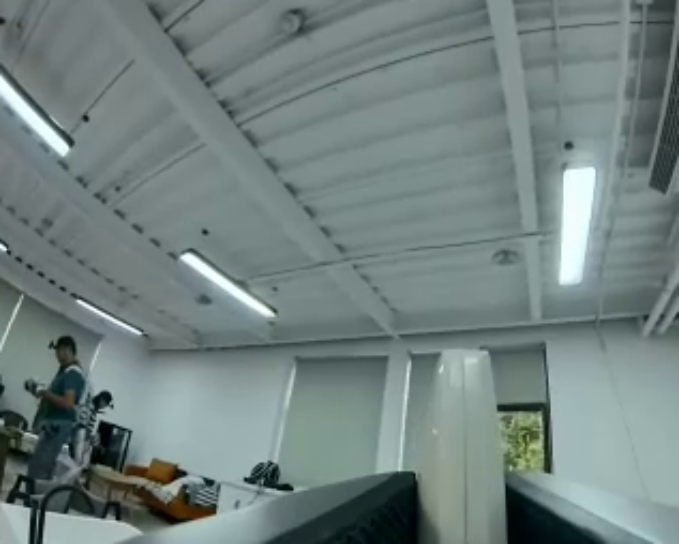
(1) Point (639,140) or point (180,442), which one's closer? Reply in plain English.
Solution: Checking point (180,442) against point (639,140), the one with less depth is point (639,140).
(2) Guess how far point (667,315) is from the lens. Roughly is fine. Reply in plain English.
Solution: The scene depth at point (667,315) is 2.2 meters.
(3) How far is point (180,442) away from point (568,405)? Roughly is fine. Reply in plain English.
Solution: The direct distance between point (180,442) and point (568,405) works out to 6.4 meters.
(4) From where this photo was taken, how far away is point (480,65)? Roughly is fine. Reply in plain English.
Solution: From where the picture was taken, point (480,65) is about 1.6 meters away.
